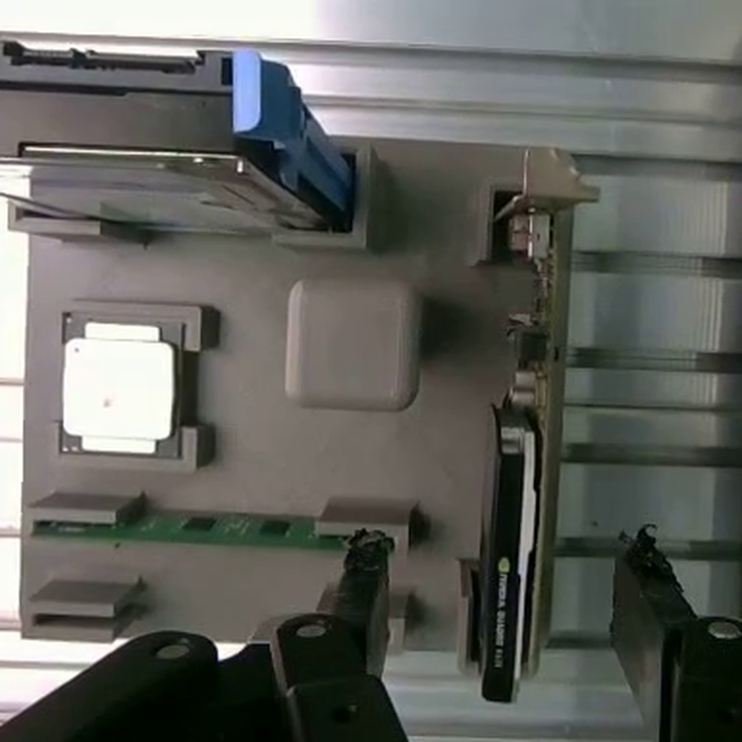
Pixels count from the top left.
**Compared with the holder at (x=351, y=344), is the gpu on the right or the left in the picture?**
right

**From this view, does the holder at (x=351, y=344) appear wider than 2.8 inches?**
nope

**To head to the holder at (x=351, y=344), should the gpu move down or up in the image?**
up

